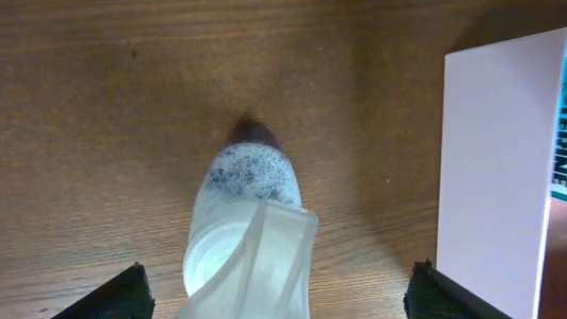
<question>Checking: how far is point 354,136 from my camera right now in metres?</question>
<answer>About 0.236 m</answer>
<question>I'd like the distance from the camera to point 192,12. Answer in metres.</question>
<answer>About 0.216 m</answer>
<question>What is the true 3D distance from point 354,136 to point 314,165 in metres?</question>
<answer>About 0.034 m</answer>
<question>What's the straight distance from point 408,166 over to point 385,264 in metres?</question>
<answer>About 0.075 m</answer>
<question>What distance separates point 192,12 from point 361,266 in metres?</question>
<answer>About 0.211 m</answer>
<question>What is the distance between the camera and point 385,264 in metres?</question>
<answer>About 0.255 m</answer>
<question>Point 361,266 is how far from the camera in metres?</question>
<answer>About 0.254 m</answer>
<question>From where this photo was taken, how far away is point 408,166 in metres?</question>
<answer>About 0.243 m</answer>
